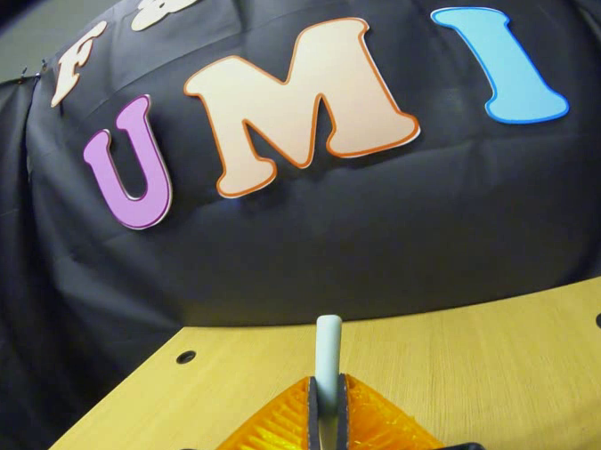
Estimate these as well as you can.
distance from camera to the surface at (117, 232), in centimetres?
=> 55 centimetres
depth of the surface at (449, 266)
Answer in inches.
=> 18 inches
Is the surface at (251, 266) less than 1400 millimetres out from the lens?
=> yep
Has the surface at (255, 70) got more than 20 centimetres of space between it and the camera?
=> yep
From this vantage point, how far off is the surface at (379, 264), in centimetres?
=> 49 centimetres
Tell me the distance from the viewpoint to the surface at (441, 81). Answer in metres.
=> 0.37 metres
